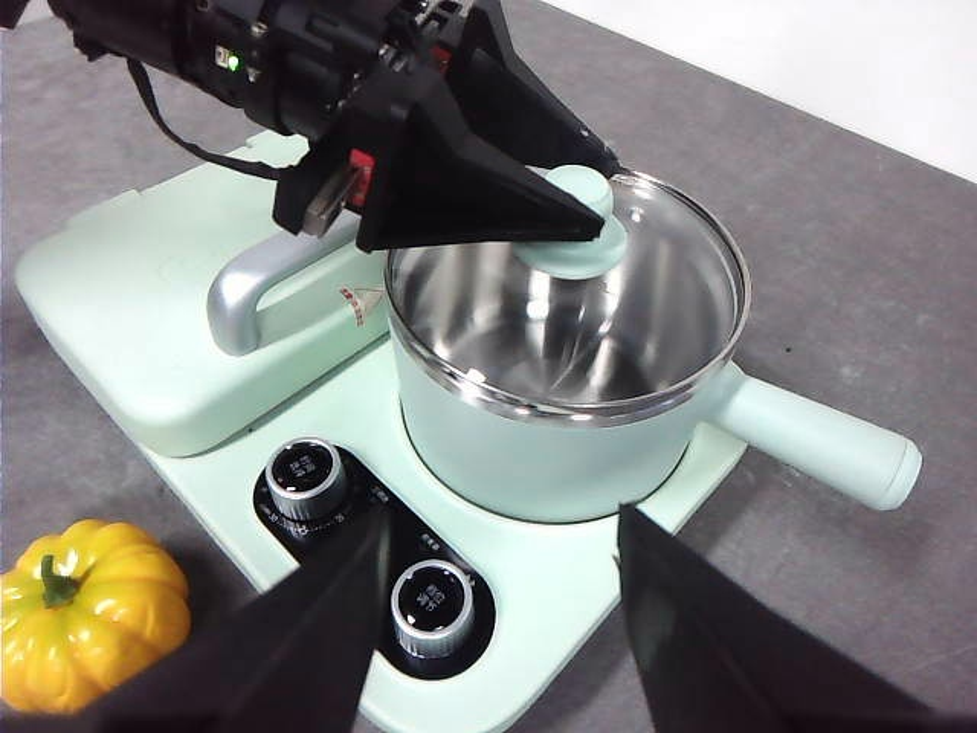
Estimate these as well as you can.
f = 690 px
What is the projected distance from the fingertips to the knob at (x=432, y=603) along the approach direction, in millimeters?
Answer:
The knob at (x=432, y=603) is 120 mm ahead.
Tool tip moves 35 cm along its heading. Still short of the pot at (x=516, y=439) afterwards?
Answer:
No.
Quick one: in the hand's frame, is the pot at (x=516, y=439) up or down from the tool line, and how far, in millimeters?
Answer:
The gripper's vertical error to the pot at (x=516, y=439), expressed in its own frame, is 56 mm down.
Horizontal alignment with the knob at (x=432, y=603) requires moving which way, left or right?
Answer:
The answer is left.
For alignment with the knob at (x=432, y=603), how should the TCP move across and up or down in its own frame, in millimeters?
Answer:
Shift 28 mm to the left and 118 mm down.
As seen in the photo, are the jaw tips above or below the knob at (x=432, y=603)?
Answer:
The jaw tips appear above the knob at (x=432, y=603) in the photo.
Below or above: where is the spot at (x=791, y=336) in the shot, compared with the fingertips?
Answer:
The spot at (x=791, y=336) appears above the fingertips in the shot.
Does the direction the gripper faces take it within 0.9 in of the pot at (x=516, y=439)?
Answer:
No.
